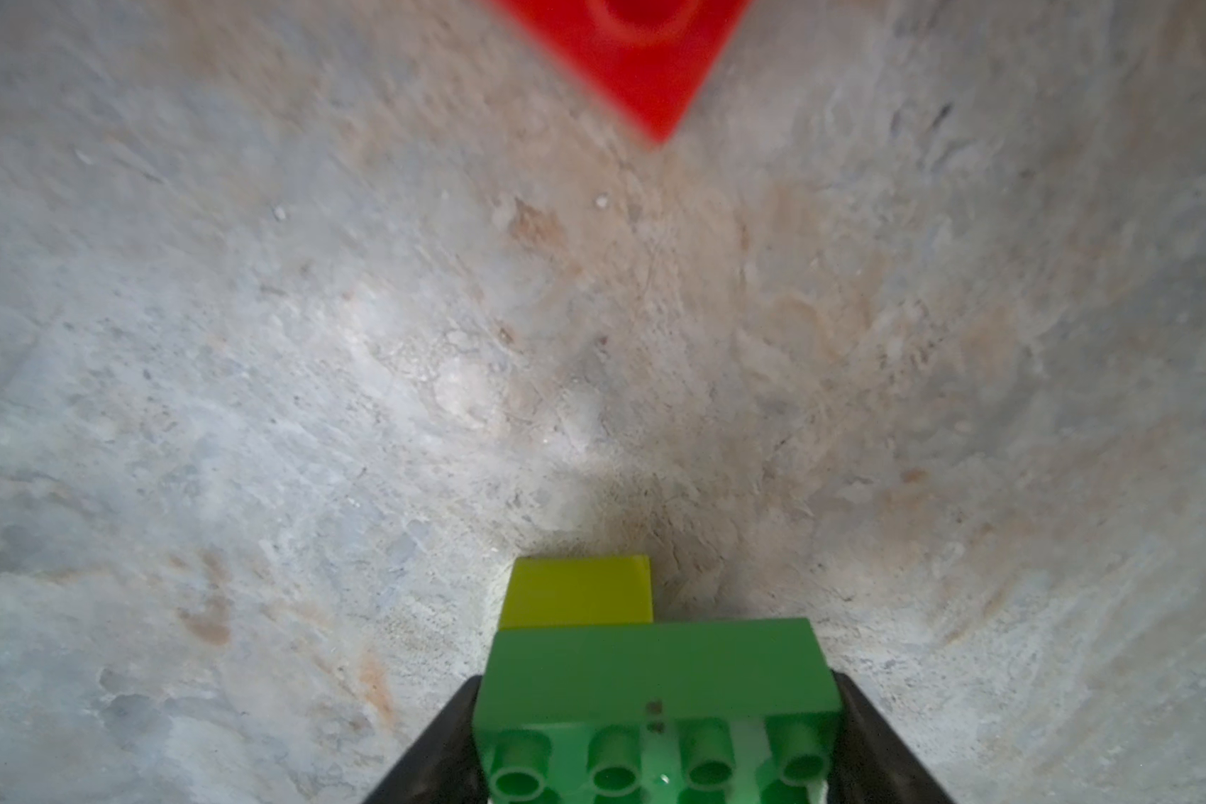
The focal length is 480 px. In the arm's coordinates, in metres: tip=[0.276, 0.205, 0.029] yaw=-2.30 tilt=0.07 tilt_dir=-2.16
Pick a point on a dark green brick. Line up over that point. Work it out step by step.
Dark green brick: pixel (655, 680)
Going straight down, the gripper lands at: (650, 695)
Error right in the image: about 0.000 m
Error up in the image: about 0.015 m
Image right, in the arm's axes = (cos(yaw), sin(yaw)) = (cos(-2.30), sin(-2.30)) = (-0.666, -0.746)
Image up, in the arm's axes = (-sin(yaw), cos(yaw)) = (0.746, -0.666)
Move = error right * image right + error up * image up = 0.000 * (-0.666, -0.746) + 0.015 * (0.746, -0.666) = (0.011, -0.010) m
New position = tip + move = (0.276, 0.205) + (0.011, -0.010) = (0.287, 0.195) m
Distance to move = sqrt(0.011^2 + (-0.010)^2) = 0.015 m
Lined up already (within 0.02 m)? 0.015 < 0.02, so yes
